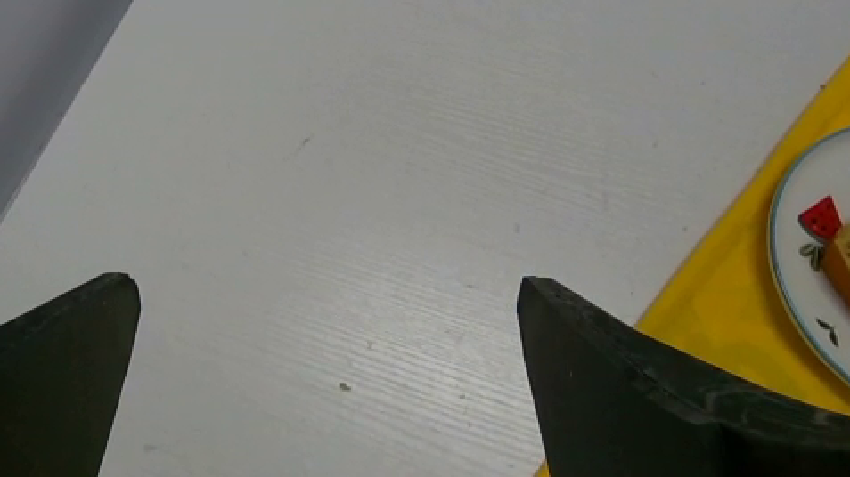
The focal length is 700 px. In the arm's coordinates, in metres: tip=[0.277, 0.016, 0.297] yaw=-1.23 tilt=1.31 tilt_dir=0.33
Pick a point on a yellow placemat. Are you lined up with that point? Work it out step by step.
Yellow placemat: pixel (717, 308)
Where the gripper would land if it went straight down: (318, 444)
Error right in the picture: about 0.251 m
Error up in the picture: about 0.082 m
Picture right, in the arm's axes = (cos(yaw), sin(yaw)) = (cos(-1.23), sin(-1.23)) = (0.334, -0.942)
Picture up, in the arm's axes = (-sin(yaw), cos(yaw)) = (0.942, 0.334)
Move = error right * picture right + error up * picture up = 0.251 * (0.334, -0.942) + 0.082 * (0.942, 0.334) = (0.161, -0.209) m
Target = tip + move = (0.277, 0.016) + (0.161, -0.209) = (0.438, -0.193) m
Distance to move = sqrt(0.161^2 + (-0.209)^2) = 0.264 m
Lined up (within 0.02 m)? 0.264 >= 0.02, so no
